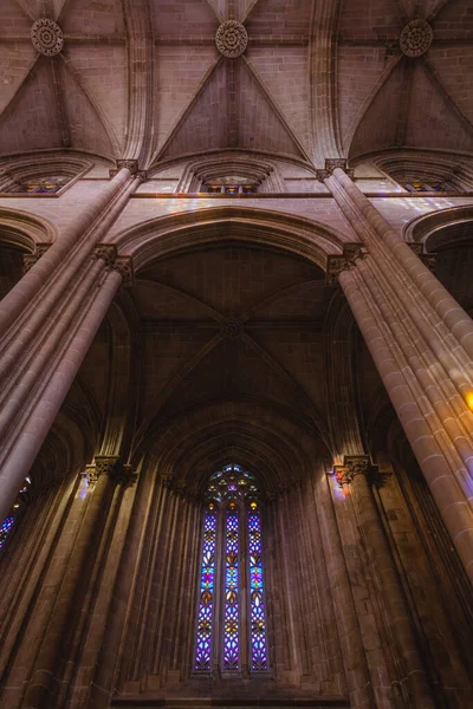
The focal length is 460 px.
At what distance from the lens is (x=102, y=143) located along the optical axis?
1271 cm

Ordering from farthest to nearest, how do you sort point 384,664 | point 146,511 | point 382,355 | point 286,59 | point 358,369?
1. point 286,59
2. point 358,369
3. point 146,511
4. point 384,664
5. point 382,355

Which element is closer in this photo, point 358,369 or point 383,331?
point 383,331

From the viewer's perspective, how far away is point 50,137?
13.1m

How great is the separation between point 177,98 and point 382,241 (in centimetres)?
872

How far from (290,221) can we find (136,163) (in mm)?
4529

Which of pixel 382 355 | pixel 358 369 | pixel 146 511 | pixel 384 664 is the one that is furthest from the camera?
pixel 358 369

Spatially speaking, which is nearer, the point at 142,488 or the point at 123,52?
the point at 142,488

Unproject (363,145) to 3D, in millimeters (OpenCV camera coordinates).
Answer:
(3560, -5846, 12773)

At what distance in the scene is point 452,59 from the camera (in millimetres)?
12359

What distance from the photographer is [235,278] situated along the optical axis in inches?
393

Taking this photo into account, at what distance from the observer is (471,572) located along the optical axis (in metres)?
2.93

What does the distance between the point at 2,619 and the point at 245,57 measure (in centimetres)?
1384

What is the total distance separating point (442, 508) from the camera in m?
3.40

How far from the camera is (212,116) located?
42.2 ft

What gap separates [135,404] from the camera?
411 inches

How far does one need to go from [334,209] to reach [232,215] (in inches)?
75.0

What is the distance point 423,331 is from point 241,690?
5.59 meters

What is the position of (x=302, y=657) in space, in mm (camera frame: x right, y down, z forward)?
(1001, 4627, 6957)

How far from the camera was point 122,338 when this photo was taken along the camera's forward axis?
412 inches

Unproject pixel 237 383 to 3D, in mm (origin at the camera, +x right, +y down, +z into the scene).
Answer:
(15, 714, 11234)

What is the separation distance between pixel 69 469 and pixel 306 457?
517 centimetres

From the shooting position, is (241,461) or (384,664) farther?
(241,461)
